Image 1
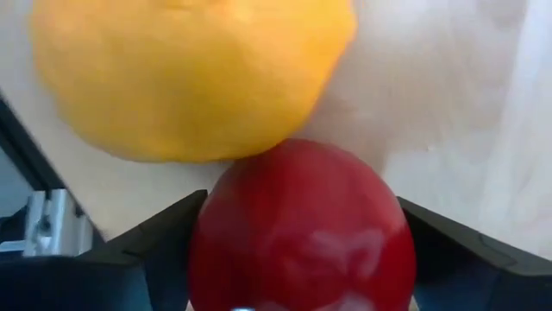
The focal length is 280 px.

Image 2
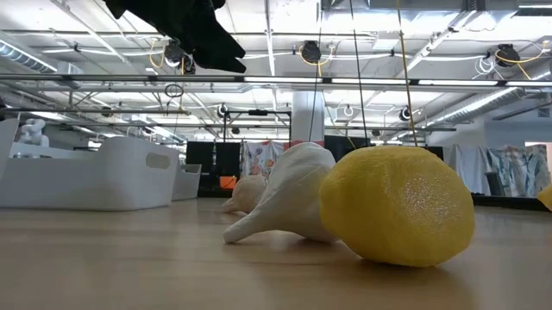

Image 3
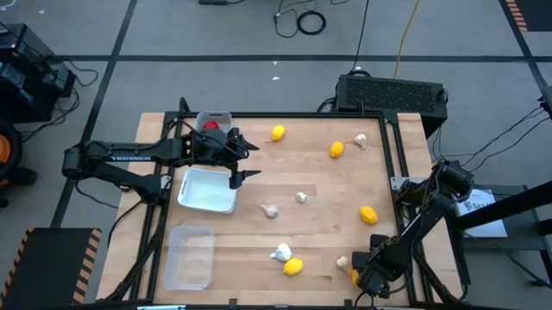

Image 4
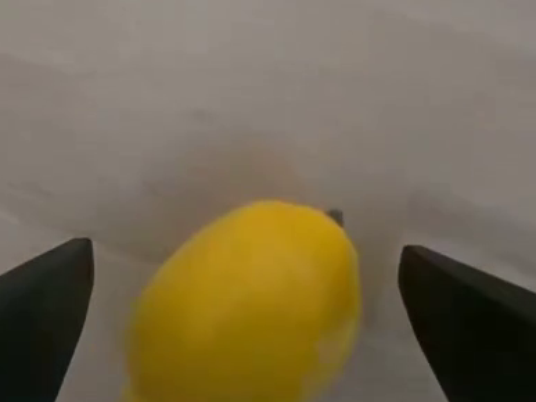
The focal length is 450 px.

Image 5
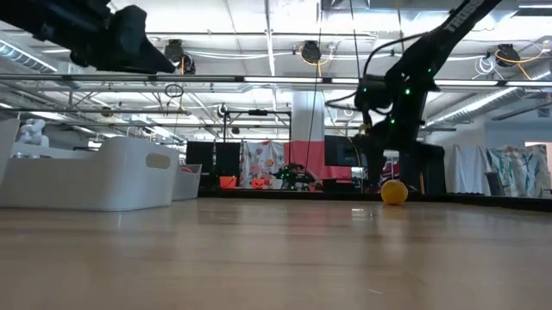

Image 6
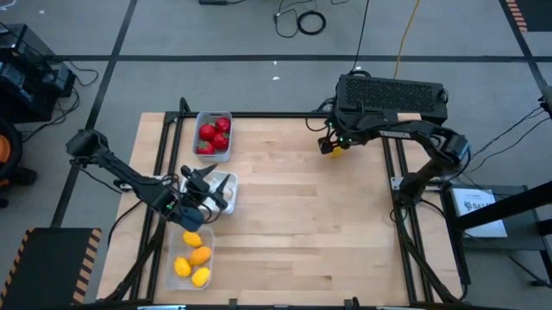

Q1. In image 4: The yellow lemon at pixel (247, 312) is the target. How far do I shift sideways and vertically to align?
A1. left by 3 mm, down by 6 mm

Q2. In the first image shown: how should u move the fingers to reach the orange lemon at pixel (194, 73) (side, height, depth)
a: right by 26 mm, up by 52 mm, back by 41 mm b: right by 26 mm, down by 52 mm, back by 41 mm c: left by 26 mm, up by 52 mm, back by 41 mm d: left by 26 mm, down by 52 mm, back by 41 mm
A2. c

